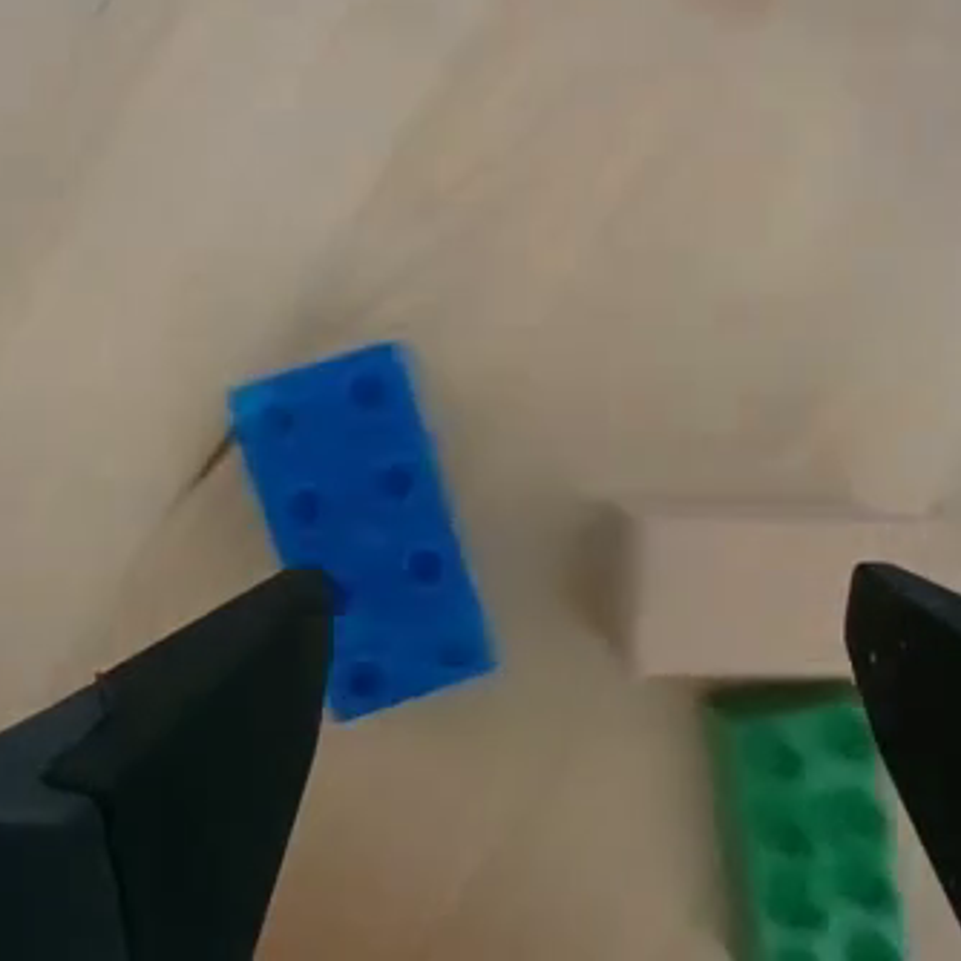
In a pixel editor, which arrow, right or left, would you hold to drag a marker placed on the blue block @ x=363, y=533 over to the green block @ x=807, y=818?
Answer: right
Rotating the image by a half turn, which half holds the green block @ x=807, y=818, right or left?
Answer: left
